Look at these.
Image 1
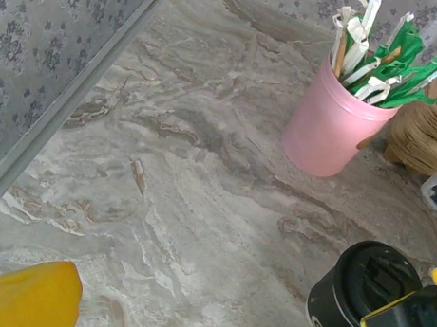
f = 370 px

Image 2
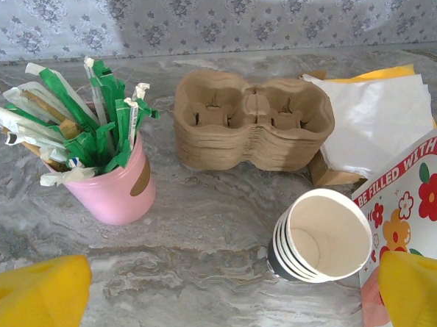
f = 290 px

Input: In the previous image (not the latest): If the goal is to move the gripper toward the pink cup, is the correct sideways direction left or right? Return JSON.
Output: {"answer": "right"}
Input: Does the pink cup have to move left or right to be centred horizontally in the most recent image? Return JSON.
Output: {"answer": "right"}
